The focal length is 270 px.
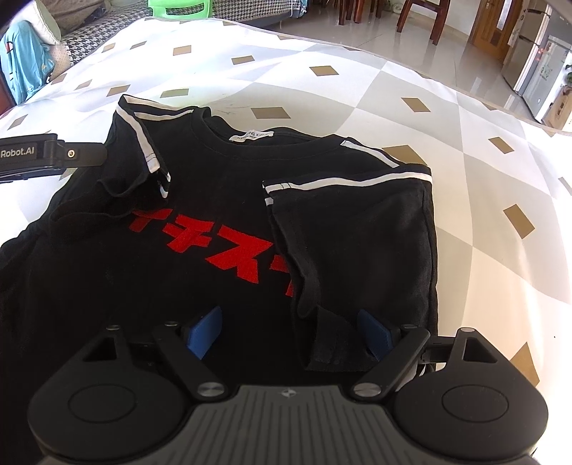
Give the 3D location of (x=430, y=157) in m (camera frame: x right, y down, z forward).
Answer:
(0.173, -0.110, 0.276)

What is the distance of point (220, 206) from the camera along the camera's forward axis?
0.639 ft

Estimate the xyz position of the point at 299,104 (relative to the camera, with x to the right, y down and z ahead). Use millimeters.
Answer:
(16, -201, 332)

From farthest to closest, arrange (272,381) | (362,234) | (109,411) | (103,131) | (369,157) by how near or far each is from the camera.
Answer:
(103,131) > (369,157) > (362,234) > (272,381) > (109,411)

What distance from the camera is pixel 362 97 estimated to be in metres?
0.356

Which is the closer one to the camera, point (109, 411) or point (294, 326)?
point (109, 411)

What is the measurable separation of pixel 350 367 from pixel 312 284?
0.171ft

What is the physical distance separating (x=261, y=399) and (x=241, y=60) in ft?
1.879

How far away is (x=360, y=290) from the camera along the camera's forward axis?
6.39 inches

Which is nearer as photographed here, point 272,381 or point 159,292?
point 272,381

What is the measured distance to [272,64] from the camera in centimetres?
41.4

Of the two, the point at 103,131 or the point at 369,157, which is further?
the point at 103,131

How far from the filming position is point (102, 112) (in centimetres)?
29.2

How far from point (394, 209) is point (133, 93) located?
1.586ft

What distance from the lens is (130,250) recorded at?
17.2 centimetres

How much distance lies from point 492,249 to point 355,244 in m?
0.153

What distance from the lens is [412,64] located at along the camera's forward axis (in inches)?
48.14

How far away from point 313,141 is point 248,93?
0.204 m

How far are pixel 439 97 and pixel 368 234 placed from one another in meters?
0.428

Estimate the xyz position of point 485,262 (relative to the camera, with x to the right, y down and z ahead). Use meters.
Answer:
(0.180, 0.012, 0.193)

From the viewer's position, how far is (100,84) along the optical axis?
1.316ft

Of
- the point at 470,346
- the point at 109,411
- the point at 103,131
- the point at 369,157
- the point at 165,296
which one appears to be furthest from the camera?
the point at 103,131

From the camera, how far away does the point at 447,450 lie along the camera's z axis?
0.108ft
